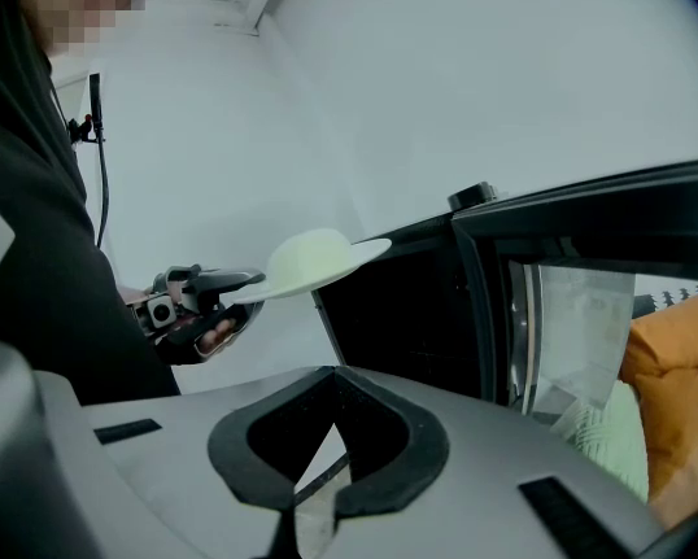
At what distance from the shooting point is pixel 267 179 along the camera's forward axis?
71.3 cm

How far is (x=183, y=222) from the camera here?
52.8 centimetres

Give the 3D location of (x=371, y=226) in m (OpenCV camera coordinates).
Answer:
(0.099, -0.228, 0.825)

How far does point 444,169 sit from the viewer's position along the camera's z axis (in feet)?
1.91

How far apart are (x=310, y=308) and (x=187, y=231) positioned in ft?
1.79

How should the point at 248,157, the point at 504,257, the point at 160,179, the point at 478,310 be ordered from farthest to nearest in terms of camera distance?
the point at 248,157 → the point at 160,179 → the point at 478,310 → the point at 504,257

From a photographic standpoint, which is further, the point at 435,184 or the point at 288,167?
the point at 288,167

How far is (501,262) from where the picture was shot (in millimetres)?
116

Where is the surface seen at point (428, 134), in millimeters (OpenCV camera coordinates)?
(284, -497, 564)

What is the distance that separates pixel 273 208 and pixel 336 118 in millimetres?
515

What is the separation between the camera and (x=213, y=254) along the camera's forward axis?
587mm

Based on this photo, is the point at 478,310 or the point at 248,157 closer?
the point at 478,310

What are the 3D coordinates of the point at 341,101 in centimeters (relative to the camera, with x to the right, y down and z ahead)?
(-1.8, -79.2, 69.3)

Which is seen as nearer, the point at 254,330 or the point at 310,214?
the point at 254,330

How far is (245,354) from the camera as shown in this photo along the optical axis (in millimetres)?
628

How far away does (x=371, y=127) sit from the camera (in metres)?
0.67

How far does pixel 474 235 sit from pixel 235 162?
2.834 feet

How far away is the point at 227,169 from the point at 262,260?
395 mm

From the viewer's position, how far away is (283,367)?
2.302 feet

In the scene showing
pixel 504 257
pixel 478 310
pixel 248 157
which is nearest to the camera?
pixel 504 257

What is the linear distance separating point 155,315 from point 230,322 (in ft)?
0.27

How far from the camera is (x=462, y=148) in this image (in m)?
0.52

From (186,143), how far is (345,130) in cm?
67.1
